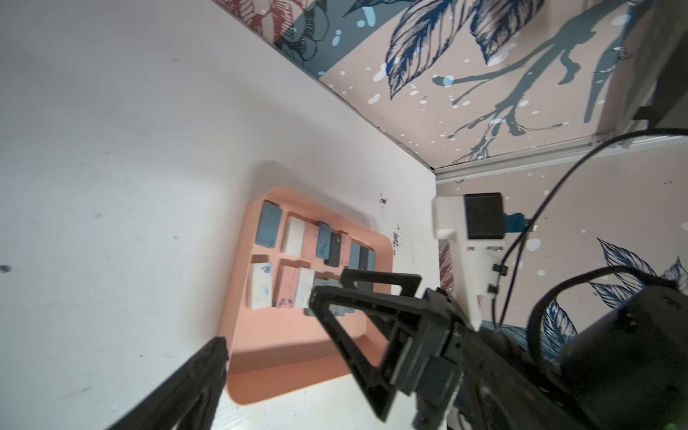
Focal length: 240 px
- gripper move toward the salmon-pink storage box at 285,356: 2.6 in to the left; 7.2 in down; 4.7 in forward
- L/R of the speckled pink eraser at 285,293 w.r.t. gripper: Left
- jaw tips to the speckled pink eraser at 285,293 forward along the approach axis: 5.8 in
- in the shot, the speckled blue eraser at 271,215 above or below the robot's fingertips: Above
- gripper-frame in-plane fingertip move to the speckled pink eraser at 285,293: 2.6 in to the left; 4.7 in down
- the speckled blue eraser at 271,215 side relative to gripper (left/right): Left
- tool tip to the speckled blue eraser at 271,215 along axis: 7.1 in
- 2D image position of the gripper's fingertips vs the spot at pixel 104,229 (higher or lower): Lower
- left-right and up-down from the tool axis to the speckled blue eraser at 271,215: 3.2 in to the left; 1.6 in down
